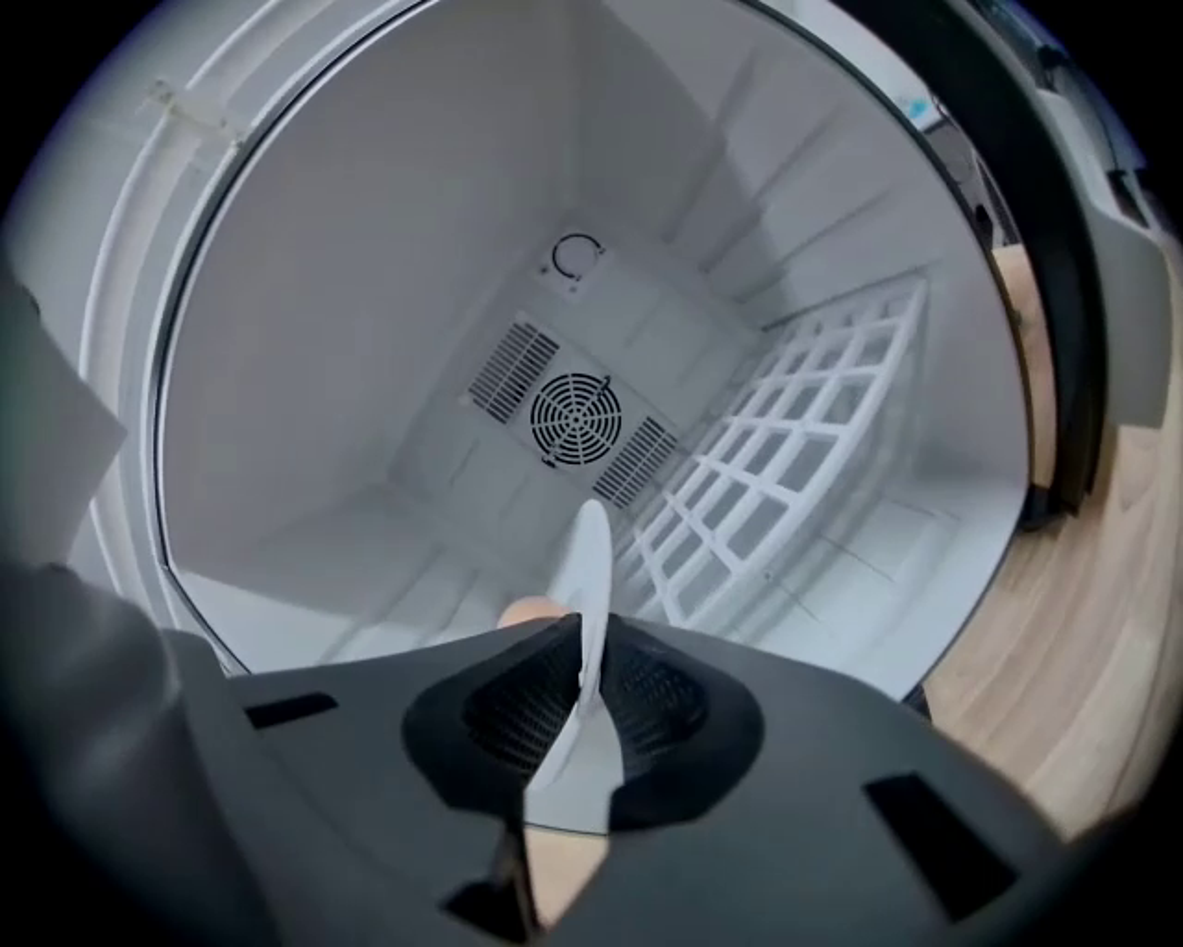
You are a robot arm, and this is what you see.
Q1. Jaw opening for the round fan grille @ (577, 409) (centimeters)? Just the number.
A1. 8.0

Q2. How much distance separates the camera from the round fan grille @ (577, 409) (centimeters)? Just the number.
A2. 24.2

